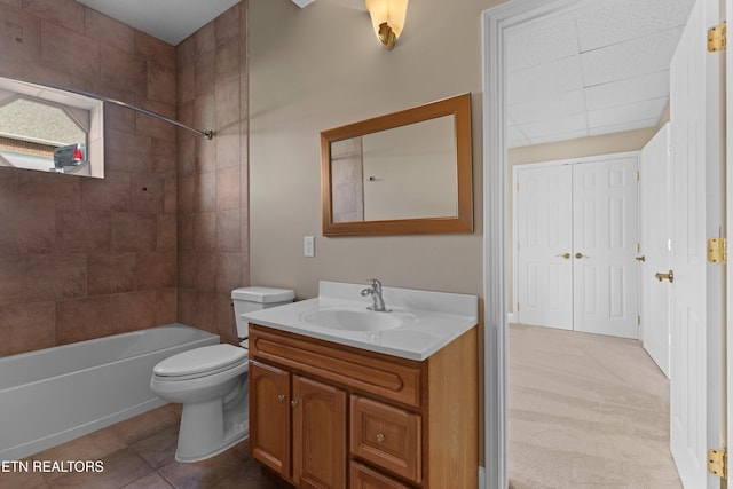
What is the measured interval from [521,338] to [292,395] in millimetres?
3205

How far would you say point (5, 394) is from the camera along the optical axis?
5.62 ft

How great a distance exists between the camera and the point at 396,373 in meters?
1.05

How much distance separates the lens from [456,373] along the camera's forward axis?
1.22 m

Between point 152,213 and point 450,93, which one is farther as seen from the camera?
point 152,213

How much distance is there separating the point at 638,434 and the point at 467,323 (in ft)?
4.85

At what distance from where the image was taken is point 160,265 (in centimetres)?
293

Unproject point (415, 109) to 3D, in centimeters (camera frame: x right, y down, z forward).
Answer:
(23, -64, 156)

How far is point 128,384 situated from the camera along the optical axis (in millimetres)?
2156

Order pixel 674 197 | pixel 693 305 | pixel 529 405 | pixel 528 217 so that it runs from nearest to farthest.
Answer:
pixel 693 305
pixel 674 197
pixel 529 405
pixel 528 217

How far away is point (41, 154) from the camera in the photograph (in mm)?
2434

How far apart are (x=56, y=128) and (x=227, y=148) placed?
1311 millimetres

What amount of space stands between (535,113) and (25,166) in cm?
429

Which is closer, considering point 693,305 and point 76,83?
point 693,305

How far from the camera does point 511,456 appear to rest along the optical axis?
1.73 meters

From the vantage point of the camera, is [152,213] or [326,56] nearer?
[326,56]

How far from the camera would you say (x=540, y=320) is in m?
4.29

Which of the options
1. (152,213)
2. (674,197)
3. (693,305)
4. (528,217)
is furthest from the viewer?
(528,217)

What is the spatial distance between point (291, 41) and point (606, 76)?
94.8 inches

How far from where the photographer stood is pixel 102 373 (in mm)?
2041

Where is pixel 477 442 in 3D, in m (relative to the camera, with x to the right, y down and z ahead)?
(0.47, 0.84, 1.40)

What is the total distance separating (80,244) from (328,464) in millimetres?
2488

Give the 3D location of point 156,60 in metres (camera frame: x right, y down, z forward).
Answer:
(-1.83, -1.61, 2.88)
